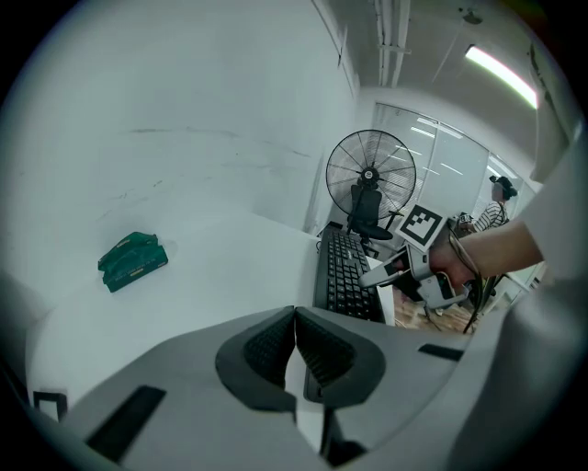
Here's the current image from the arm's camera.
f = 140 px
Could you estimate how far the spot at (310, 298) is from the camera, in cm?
about 28.2 cm
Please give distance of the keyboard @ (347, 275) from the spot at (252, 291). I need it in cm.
about 21.2 cm
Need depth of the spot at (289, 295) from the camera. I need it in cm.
about 28.1 cm
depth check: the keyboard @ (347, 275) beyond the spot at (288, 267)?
no
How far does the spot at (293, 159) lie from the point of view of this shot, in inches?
about 30.9 in
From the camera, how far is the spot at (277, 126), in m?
about 0.549 m
